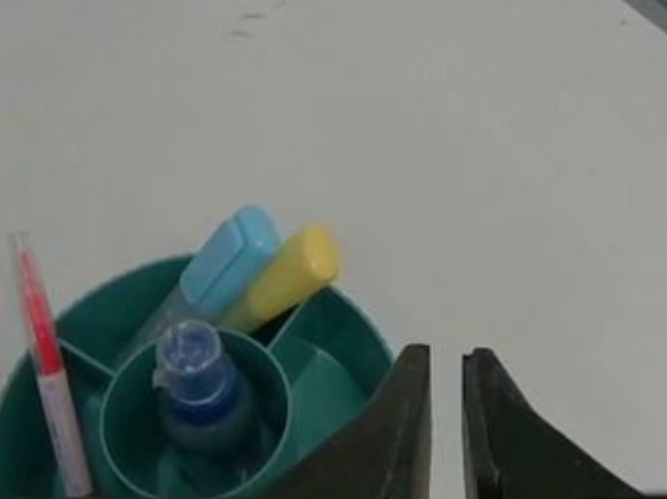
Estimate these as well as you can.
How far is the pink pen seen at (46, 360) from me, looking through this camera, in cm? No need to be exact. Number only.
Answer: 30
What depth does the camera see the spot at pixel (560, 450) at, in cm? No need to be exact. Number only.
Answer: 9
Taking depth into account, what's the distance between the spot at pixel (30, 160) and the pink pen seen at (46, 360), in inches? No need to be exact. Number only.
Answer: 8
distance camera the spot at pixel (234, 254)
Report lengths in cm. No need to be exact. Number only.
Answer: 30
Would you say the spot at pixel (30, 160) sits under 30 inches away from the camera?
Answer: Yes.
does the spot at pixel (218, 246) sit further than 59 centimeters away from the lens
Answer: No.
